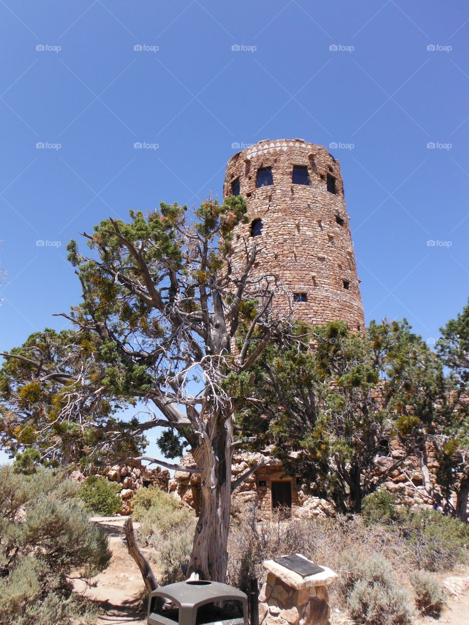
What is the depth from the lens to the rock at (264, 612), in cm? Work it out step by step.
Edges: (263, 602), (263, 624)
Actual size across the view ≈ 31.0 cm
Apparent size = 624 − 602 = 22 px
Focal length ≈ 410 px
Distance = focal length × actual size / apparent size = 410 × 31.0 / 22 = 577.7 cm
